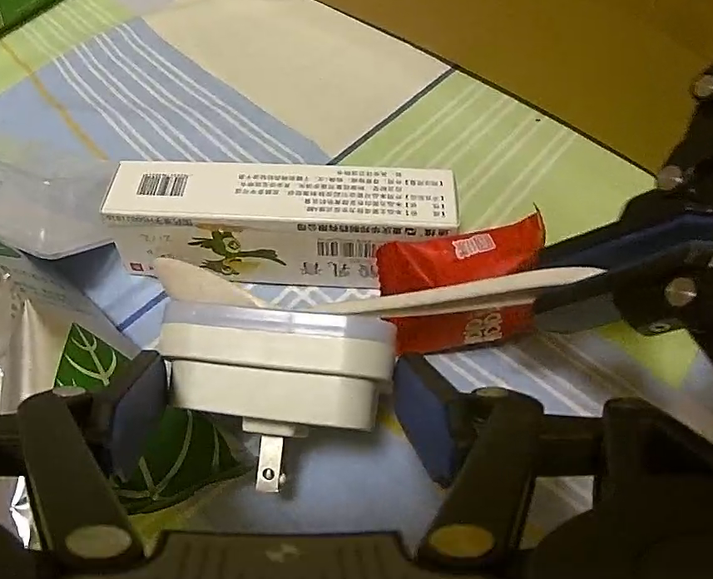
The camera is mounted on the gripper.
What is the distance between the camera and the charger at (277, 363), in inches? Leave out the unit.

5.9

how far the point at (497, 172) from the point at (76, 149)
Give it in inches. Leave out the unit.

7.7

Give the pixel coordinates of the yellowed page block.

no yellowed page block in this image

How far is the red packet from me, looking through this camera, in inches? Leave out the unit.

7.4

